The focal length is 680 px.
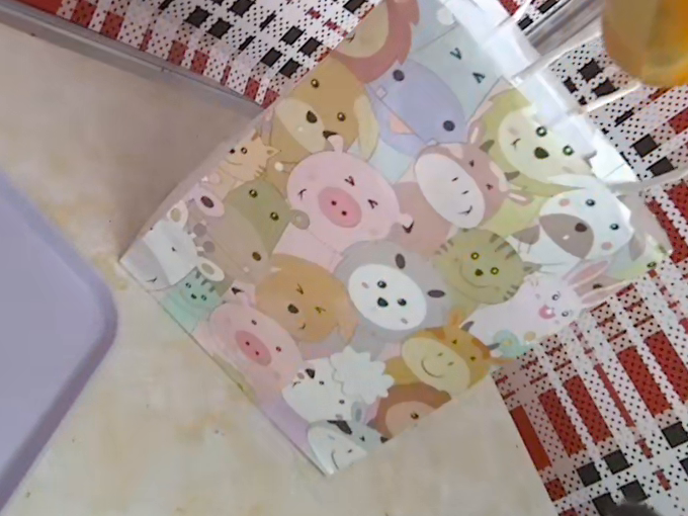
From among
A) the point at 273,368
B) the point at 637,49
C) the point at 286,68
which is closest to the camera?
the point at 637,49

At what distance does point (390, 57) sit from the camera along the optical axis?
0.338m

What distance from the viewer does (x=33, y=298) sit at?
384 mm

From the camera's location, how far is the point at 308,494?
0.489 m

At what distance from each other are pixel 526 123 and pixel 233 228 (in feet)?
0.583

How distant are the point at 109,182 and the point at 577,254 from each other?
314 mm

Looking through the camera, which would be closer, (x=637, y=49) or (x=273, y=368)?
(x=637, y=49)

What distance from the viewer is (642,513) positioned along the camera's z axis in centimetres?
9.9

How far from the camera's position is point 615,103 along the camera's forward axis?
828 mm

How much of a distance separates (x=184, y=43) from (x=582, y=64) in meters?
0.491

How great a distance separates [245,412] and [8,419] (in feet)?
0.571

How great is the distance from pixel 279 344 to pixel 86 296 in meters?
0.126

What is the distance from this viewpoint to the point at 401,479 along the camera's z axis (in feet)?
1.913

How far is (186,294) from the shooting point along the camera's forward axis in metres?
0.457

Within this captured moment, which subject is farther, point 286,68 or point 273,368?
point 286,68

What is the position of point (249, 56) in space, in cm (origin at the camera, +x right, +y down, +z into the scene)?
(-10.4, -20.7, 71.4)

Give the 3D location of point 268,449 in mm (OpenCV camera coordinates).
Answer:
(-54, 118, 482)

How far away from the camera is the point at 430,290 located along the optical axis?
0.413 metres

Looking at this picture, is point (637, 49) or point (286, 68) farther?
point (286, 68)

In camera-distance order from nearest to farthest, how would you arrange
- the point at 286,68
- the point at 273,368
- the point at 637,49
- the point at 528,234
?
1. the point at 637,49
2. the point at 528,234
3. the point at 273,368
4. the point at 286,68

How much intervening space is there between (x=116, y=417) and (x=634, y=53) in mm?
340

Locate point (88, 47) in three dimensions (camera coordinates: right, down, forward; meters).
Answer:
(-0.226, -0.175, 0.562)

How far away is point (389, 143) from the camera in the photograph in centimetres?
36.4
